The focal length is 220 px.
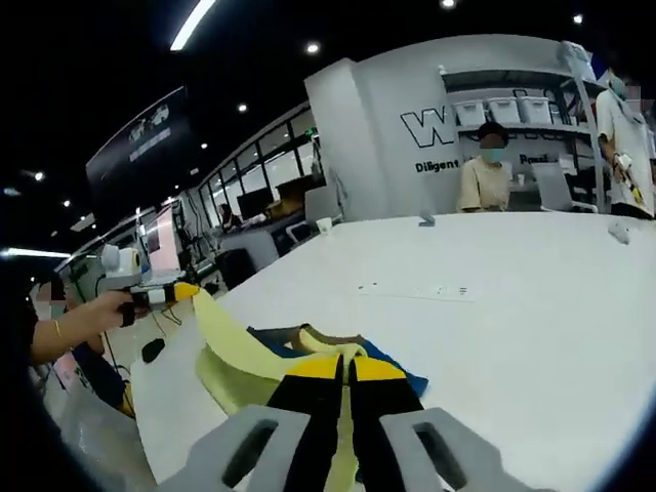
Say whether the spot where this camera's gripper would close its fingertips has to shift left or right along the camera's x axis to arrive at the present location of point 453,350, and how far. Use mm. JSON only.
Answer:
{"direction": "right", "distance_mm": 154}

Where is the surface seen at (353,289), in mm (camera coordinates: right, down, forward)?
(33, 78, 505)

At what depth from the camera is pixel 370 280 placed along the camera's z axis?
524mm

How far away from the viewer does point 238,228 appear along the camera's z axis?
8.838 feet

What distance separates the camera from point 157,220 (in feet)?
2.090

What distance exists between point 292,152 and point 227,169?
7.697ft

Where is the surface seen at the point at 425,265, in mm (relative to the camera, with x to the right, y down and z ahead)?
(218, 24, 517)

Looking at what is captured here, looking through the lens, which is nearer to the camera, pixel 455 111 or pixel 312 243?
pixel 312 243

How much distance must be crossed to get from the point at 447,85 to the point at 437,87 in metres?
0.258

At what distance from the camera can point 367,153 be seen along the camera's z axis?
233.5cm

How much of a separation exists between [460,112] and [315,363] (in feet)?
7.104

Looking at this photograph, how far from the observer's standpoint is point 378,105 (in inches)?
86.76

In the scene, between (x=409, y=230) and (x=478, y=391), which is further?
(x=409, y=230)

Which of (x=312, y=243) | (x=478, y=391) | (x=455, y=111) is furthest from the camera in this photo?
(x=455, y=111)

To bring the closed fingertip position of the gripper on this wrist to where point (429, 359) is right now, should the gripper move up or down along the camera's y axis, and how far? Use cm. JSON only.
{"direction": "down", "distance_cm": 9.0}

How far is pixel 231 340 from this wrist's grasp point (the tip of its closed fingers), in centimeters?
15.1

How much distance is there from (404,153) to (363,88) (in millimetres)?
1016

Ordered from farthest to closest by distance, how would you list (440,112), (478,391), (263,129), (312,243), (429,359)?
1. (263,129)
2. (440,112)
3. (312,243)
4. (429,359)
5. (478,391)

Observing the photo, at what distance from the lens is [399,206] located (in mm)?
2668

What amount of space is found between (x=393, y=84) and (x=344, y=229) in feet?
7.428

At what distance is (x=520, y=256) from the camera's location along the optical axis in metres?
0.405

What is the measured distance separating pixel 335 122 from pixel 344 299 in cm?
258.5

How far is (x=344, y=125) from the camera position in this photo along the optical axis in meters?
2.308

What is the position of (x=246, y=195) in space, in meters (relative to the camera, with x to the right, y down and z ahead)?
(-1.309, -0.867, 2.783)

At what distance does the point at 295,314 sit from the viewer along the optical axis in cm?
46.7

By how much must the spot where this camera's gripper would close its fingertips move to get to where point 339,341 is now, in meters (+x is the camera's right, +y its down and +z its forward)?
(-0.010, 0.087, 0.214)
